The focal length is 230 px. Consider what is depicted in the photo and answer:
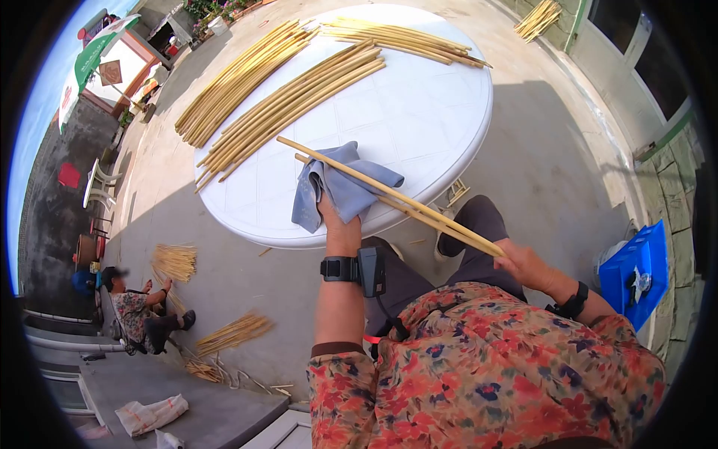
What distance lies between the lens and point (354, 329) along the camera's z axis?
0.30m

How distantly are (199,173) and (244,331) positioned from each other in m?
1.06

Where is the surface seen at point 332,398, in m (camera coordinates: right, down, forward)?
(-0.031, 0.200, 0.205)

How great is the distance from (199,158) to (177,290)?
62.08 inches

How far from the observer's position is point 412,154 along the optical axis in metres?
0.40

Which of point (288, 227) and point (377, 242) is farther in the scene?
point (377, 242)

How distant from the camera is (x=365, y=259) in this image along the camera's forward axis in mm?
312

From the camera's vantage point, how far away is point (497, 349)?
7.23 inches

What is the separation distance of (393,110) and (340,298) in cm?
37.1

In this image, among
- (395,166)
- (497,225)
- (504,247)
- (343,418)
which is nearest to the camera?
(343,418)

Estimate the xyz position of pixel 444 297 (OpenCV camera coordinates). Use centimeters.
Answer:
(16.1, 14.3, 40.0)

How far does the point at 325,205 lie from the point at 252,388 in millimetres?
1515

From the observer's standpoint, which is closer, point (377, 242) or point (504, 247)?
point (504, 247)

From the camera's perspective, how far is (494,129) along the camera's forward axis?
3.421 ft

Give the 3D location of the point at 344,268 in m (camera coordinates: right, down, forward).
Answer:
(-0.021, 0.065, 0.324)

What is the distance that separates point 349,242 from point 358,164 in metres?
0.12

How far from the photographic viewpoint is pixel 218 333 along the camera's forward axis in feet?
4.10

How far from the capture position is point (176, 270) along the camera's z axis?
147.4cm

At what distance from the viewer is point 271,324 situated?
1.14 metres

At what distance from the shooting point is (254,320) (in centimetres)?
116.6

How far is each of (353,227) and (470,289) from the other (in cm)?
25.9

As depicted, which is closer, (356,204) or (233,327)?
(356,204)

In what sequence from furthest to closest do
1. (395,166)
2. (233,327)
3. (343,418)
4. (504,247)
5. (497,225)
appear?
(233,327) > (497,225) > (395,166) > (504,247) > (343,418)
